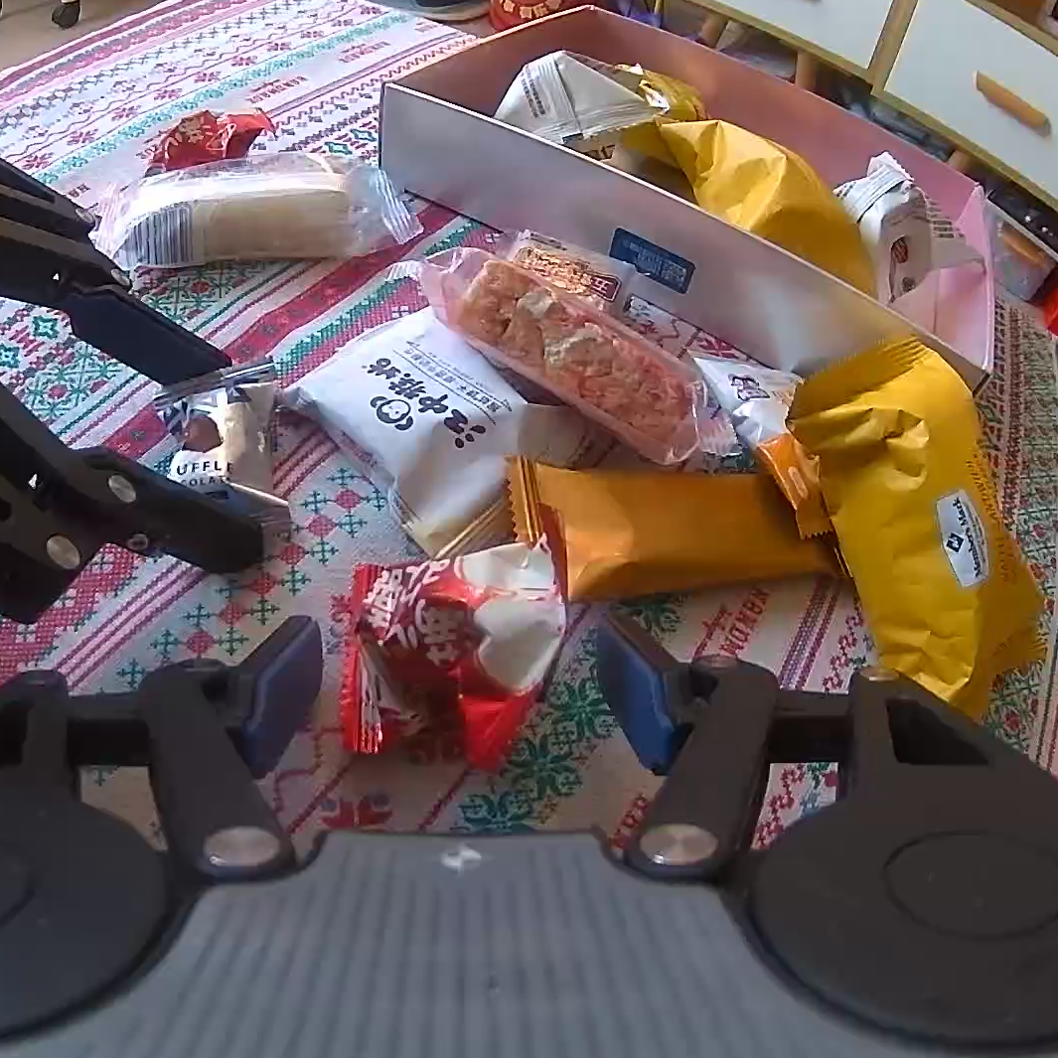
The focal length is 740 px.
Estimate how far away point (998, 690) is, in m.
0.178
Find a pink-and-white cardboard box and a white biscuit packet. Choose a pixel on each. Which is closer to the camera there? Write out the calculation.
Pink-and-white cardboard box: pixel (792, 315), depth ≈ 23.4 cm
White biscuit packet: pixel (433, 423), depth ≈ 19.4 cm
Compare the depths: 19.4 < 23.4
Answer: white biscuit packet
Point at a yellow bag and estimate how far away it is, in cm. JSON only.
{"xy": [947, 589], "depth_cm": 15.4}
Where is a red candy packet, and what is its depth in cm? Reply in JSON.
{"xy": [450, 643], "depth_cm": 13.9}
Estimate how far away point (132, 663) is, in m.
0.165
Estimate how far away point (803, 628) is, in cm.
18.8
